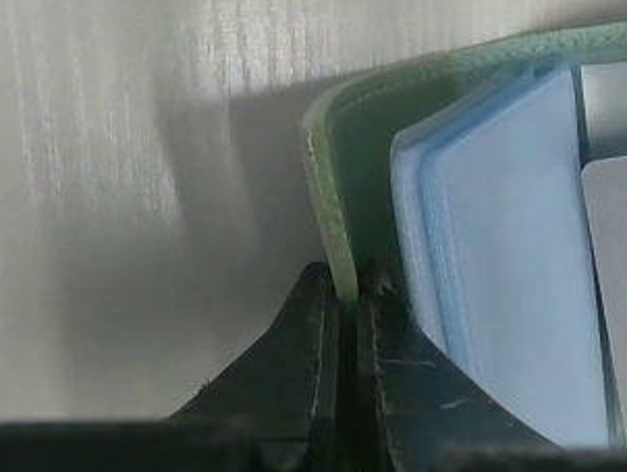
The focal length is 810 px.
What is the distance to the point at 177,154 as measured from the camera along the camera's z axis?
135 mm

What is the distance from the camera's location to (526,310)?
0.445ft

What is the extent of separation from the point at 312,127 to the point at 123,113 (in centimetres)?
3.0

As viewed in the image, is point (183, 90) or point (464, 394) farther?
point (183, 90)

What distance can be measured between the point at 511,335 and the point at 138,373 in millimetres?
62

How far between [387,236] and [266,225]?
23 millimetres

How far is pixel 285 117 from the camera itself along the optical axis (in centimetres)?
14.2

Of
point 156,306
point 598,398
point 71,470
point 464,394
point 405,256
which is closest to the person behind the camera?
point 71,470

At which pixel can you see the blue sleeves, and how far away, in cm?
(513, 252), 13.2 cm

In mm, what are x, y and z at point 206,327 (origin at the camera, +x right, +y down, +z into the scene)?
(-18, 16, 143)

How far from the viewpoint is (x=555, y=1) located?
0.545 feet

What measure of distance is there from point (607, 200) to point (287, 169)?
6.0 centimetres

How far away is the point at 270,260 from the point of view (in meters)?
0.146

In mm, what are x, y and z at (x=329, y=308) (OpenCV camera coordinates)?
(2, 10, 118)

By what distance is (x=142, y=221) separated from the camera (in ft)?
0.440

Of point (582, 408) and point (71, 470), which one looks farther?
point (582, 408)

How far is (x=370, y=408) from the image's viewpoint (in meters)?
0.086

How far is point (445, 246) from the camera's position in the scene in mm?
116
